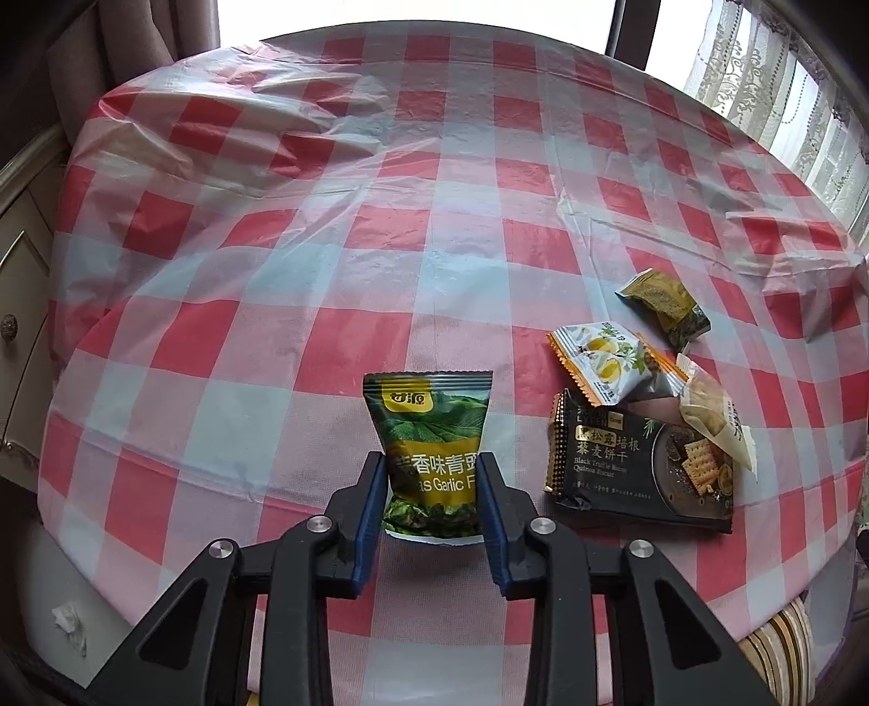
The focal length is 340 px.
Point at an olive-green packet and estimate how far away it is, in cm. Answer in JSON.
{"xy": [429, 417], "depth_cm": 12.0}
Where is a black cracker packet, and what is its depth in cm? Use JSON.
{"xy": [617, 464], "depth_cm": 13.4}
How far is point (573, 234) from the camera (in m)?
0.240
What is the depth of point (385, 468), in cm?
11.0
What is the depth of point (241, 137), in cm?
22.3
